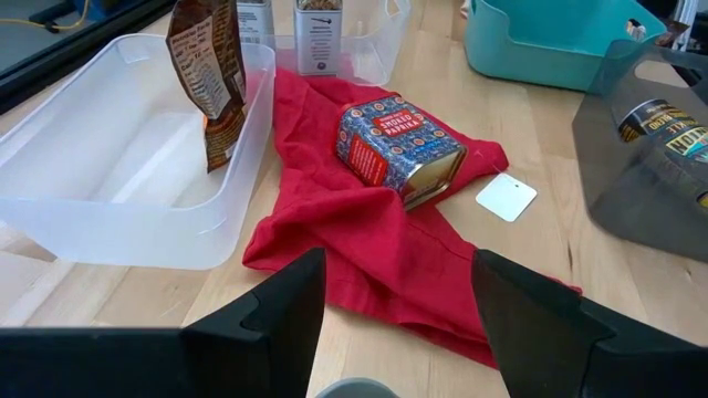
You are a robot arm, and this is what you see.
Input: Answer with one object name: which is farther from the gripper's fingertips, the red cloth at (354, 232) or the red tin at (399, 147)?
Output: the red tin
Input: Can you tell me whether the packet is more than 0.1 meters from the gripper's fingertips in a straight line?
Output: yes
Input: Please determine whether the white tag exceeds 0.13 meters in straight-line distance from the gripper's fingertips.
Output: yes
